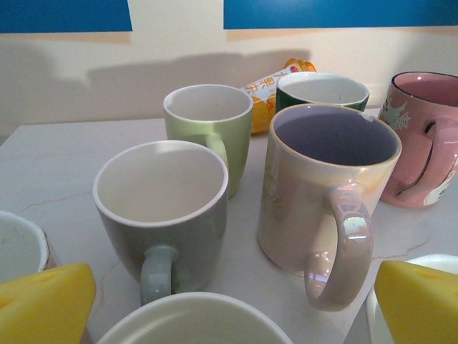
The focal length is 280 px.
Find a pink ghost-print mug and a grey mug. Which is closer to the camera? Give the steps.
Pink ghost-print mug: pixel (423, 136), depth: about 24.1 cm
Grey mug: pixel (160, 208), depth: about 20.7 cm
Compare the depths: 20.7 < 24.1
Closer: grey mug
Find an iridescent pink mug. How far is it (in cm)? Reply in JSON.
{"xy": [325, 186], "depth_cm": 16.6}
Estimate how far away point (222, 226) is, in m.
0.177
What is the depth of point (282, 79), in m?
0.278
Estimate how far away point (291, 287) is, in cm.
22.4
